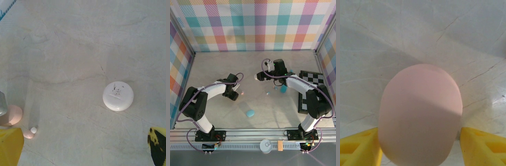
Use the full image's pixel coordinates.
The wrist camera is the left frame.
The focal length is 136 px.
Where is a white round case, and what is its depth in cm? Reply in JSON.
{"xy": [118, 95], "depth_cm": 21.3}
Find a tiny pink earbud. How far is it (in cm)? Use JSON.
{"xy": [28, 134], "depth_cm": 26.3}
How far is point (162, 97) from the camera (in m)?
0.206
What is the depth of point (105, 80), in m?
0.256
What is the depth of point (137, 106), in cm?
21.6
